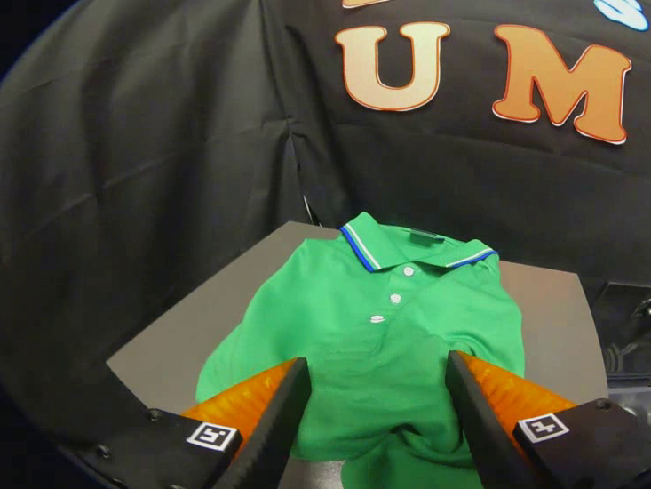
Q: How far does the spot at 408,65 lie from the point of view of this shot?
A: about 65.6 cm
Q: Give a pixel on the grey table, and its distance along the optical axis in cm.
A: 554,315, 20.8 cm
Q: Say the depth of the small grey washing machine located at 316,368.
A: can't see any small grey washing machine
Q: Depth reading at the spot at 183,92?
A: about 67.2 cm
